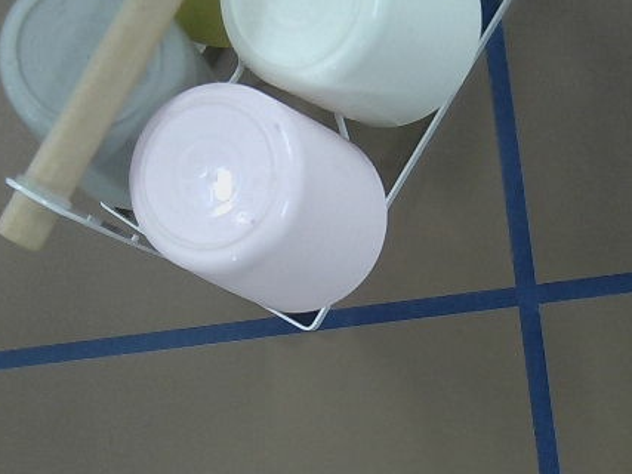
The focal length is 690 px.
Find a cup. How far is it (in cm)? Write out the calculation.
Pixel: (252, 194)
Opposite edges: (215, 283), (300, 114)
Size in pixels = √((300 - 215)² + (283 - 114)²) = 189 px
True size ≈ 5.9 cm
Depth = focal length × true size / size in pixels = 690 × 5.9 / 189 = 21.5 cm
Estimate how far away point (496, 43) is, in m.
0.355
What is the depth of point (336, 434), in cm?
36.2
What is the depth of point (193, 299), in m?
0.374
